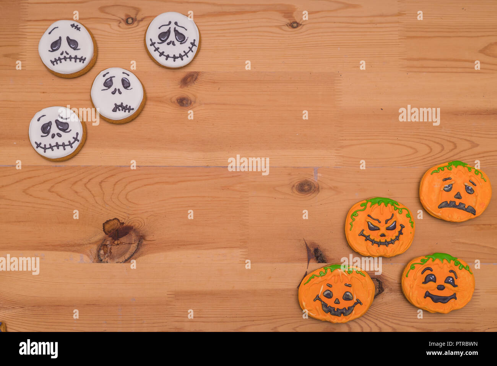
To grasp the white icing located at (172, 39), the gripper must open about 2 inches.
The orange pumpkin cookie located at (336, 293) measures 3 inches across.
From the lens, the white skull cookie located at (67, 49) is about 18 inches away.
